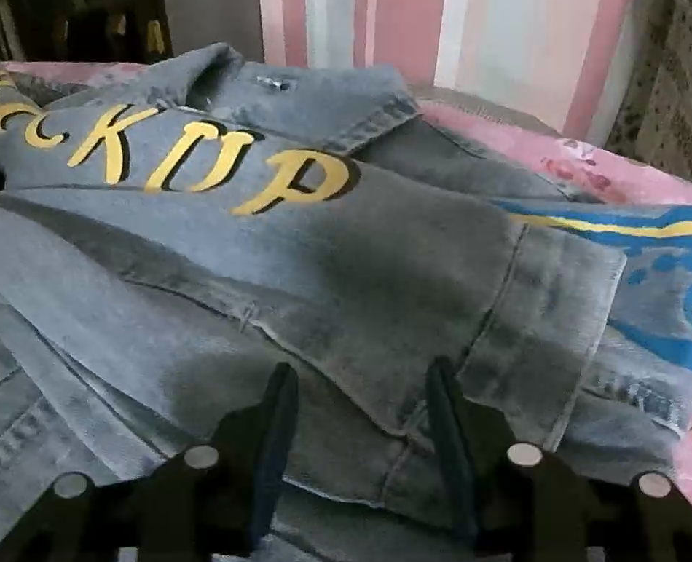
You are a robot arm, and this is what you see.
Which of the point at (79, 328) and the point at (239, 76) is at the greater distance from the camera?
Answer:
the point at (239, 76)
Which of the point at (679, 52) and the point at (349, 330) is at the greater distance from the camera?
Answer:
the point at (679, 52)
Which of the point at (221, 226) and the point at (182, 375) is at the greater distance from the camera?
Answer:
the point at (221, 226)
I need to know if the point at (95, 430) is closer than 6 inches to the camera.
Answer:
yes
How far is the point at (239, 76) away from the point at (79, 328)?
Answer:
around 8.5 inches
Checking: how far is the point at (349, 330) from the point at (221, 226)?
Answer:
around 2.3 inches
